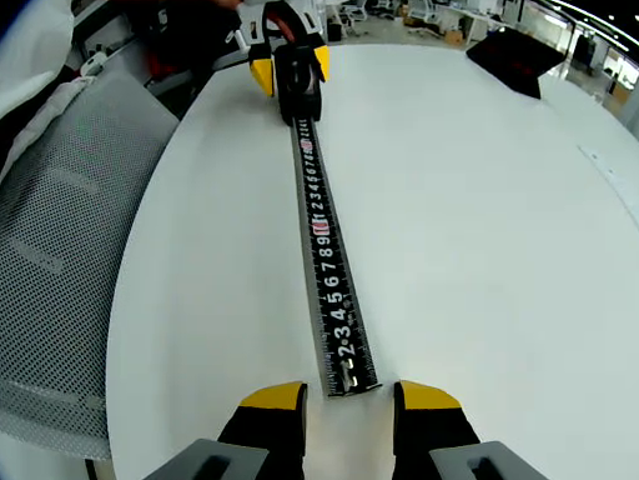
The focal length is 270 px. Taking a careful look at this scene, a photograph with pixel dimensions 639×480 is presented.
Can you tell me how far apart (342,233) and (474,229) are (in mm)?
98

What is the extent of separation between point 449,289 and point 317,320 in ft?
0.273

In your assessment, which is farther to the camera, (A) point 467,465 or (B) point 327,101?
(B) point 327,101

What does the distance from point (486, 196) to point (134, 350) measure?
29.5 centimetres

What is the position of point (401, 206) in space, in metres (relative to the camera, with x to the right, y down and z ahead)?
(0.060, -0.025, 0.187)

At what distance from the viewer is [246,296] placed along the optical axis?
0.515 feet

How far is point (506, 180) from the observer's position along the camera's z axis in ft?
0.645

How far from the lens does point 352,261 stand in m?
0.164

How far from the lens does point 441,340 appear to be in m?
0.130

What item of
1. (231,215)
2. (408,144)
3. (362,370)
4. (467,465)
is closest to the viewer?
(467,465)

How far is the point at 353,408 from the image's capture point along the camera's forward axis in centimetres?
11.4

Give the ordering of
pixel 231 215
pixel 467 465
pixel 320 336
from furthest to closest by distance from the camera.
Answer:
pixel 231 215, pixel 320 336, pixel 467 465

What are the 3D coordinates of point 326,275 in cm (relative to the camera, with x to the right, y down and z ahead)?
(0.4, 2.0, 15.1)

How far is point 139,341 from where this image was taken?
14.3 cm

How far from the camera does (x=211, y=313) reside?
6.00 inches

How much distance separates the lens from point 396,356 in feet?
0.420

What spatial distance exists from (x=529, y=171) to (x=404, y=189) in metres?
0.152

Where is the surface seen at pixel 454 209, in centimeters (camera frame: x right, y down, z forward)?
(10.2, -2.4, 18.2)

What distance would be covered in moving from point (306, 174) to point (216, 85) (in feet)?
1.185

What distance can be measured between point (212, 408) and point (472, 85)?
0.512m

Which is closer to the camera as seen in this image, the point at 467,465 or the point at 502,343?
the point at 467,465

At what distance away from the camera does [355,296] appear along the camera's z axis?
5.62 inches

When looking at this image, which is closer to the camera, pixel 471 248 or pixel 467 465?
pixel 467 465
